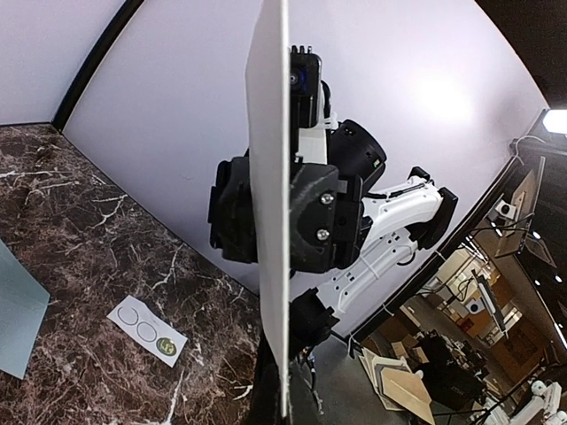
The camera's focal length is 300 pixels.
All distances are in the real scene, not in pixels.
The estimated distance from pixel <361, 352> to pixel <363, 285> is 16.4in.
From where the picture was taken, pixel <361, 352> is about 31.4in away.
From where the picture was taken, pixel <128, 181> is about 27.9in away.
The depth of pixel <404, 405> is 25.3in.
Looking through the camera, pixel <127, 84> is about 25.5in away.
From the lens, pixel <69, 398> is about 8.9in away.
Of pixel <501, 408> and pixel <363, 285>, the one farther from the camera is pixel <501, 408>.
